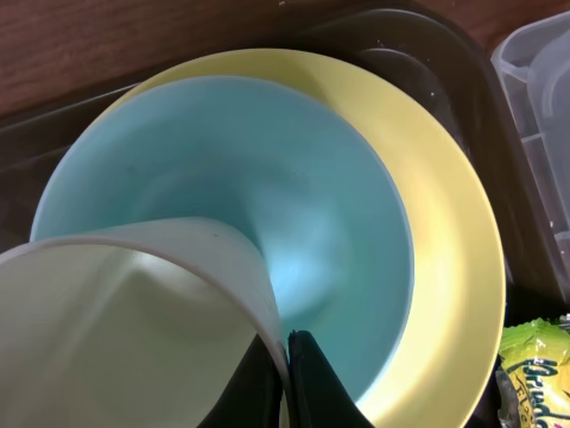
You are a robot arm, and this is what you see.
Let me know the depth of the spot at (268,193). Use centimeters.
16.0
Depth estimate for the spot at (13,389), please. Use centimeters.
10.4
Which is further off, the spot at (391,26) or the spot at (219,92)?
spot at (391,26)
